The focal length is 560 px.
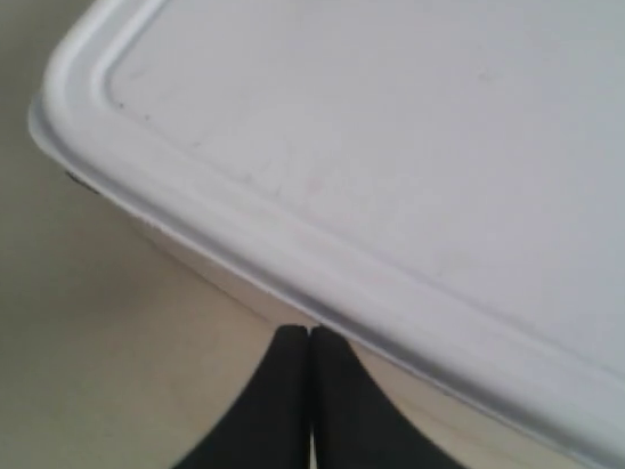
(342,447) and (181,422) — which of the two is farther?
(181,422)

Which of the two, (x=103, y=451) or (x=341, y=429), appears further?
(x=103, y=451)

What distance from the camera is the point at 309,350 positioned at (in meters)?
0.10

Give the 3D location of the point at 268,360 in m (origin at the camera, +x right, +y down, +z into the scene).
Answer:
(-0.008, 0.022, 0.100)

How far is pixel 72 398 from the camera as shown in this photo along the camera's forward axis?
0.562 ft

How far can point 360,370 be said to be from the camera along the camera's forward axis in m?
0.10

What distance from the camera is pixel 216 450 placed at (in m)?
0.07

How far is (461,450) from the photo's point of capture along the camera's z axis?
169 mm

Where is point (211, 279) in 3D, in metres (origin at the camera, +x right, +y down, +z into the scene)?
(-0.033, 0.014, 0.183)

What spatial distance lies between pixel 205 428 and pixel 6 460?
5.7 cm

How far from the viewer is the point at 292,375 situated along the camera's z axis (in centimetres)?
9.4

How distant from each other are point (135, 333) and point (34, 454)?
0.04m

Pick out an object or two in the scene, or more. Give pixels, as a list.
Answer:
- lid (417,128)

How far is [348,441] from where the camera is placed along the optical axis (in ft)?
0.25

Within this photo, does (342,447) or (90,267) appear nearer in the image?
(342,447)

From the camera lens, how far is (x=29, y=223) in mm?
194

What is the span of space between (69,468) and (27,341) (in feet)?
0.14
